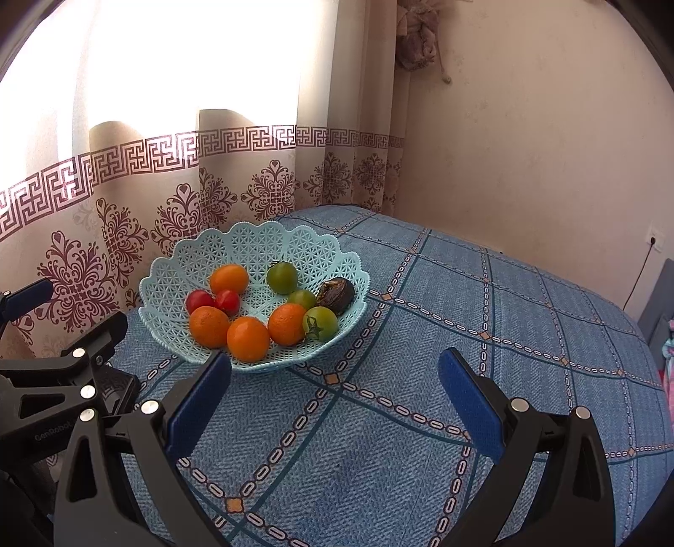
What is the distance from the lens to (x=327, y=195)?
722 mm

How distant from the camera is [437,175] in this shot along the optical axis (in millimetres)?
1085

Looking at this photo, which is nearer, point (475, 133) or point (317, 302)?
point (317, 302)

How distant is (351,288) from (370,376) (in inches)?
3.17

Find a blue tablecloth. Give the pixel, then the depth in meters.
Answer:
[463,336], 0.257 meters

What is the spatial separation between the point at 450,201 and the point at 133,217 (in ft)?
3.974

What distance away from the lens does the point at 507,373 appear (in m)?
0.213

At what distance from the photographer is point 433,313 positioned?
28.4 cm

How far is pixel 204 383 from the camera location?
79 mm

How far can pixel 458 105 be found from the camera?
0.876 meters

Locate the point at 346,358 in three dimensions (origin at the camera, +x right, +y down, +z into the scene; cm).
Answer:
(1.1, 7.2, 22.4)

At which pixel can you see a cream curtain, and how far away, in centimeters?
[168,201], 28.7 centimeters

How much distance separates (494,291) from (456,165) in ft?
3.065

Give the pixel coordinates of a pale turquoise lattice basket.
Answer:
(253,239)

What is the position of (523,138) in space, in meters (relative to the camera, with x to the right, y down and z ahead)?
(0.839, -0.619, 0.795)

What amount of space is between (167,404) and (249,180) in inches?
19.01

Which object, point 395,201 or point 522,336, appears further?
point 395,201

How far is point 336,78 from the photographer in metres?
0.502

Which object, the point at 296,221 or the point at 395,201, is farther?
the point at 395,201

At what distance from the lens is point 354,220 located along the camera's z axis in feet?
1.628
